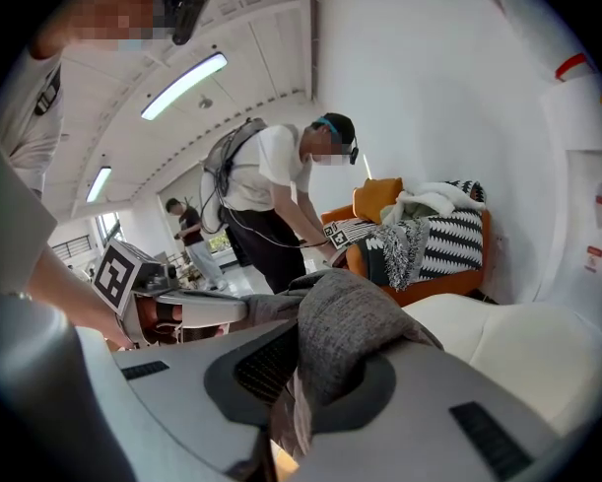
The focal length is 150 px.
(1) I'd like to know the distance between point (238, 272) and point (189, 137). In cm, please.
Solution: 288 cm
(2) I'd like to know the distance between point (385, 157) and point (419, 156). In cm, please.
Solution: 43 cm
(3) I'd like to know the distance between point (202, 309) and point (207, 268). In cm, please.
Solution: 224 cm
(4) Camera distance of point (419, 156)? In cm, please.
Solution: 71 cm
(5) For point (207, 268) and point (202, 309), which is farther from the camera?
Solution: point (207, 268)
